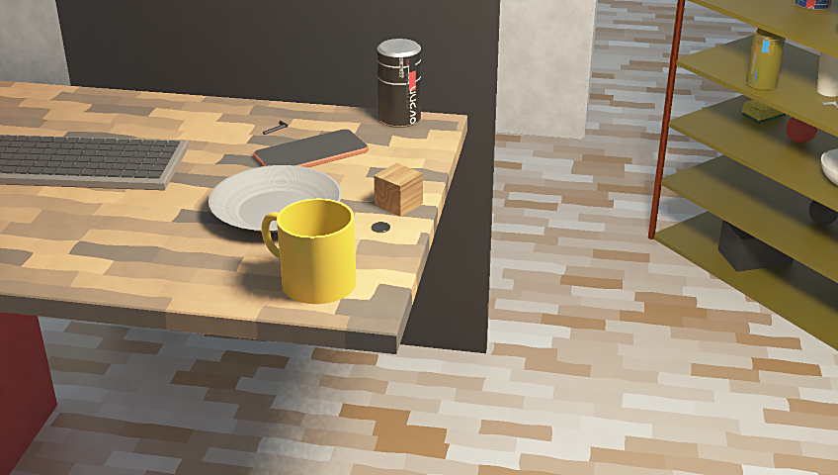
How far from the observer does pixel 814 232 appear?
2.501m

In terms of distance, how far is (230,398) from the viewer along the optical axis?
7.453 ft

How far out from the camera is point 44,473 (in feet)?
6.847

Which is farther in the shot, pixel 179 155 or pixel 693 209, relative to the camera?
pixel 693 209

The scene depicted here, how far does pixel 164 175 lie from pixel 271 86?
642 mm

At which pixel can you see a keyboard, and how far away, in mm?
(89, 161), 1583 mm

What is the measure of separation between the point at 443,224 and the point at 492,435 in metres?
0.432

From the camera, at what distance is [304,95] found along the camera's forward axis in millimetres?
2148

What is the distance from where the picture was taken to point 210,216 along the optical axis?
147.9 cm

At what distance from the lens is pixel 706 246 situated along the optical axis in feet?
8.998

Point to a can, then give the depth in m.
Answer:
(399,82), 1.662 m

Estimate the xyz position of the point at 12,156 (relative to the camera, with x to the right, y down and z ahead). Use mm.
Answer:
(-585, -116, 1593)

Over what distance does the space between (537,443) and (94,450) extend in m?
0.857

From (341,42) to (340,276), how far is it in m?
0.883

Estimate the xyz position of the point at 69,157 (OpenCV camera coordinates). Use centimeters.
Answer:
(-50.0, -11.4, 158.7)

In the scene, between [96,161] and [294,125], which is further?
[294,125]

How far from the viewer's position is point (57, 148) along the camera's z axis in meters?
1.614

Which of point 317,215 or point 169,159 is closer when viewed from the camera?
point 317,215

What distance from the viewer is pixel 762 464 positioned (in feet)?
6.901
